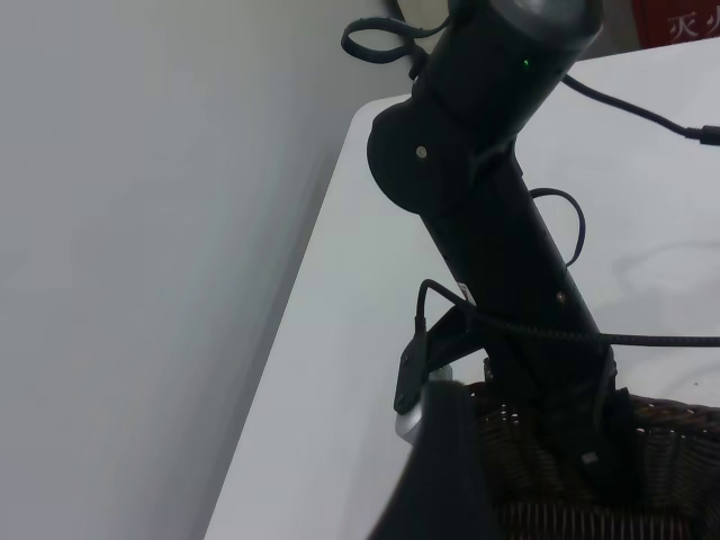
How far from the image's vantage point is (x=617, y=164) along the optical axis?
70.0 cm

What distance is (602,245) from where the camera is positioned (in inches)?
26.33

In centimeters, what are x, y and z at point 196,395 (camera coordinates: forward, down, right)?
(81.5, 13.8, -20.2)

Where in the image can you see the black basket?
(664, 451)

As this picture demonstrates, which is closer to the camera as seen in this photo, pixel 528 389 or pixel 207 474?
pixel 528 389

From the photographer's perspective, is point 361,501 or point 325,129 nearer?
point 361,501

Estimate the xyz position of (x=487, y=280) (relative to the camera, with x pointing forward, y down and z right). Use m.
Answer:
(0.371, 0.001, 0.065)

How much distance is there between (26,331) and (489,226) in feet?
1.527

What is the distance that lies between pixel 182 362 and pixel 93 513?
181 mm

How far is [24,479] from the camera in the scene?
62.9 cm

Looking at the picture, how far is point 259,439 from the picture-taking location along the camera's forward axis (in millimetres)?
767

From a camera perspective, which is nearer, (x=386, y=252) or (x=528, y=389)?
(x=528, y=389)

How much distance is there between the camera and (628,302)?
630 mm

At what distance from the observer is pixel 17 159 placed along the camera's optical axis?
0.609 metres

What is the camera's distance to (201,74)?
2.639 ft

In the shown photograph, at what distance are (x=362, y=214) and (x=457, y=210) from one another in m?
0.505

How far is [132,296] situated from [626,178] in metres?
0.519

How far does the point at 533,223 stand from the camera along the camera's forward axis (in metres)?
0.359
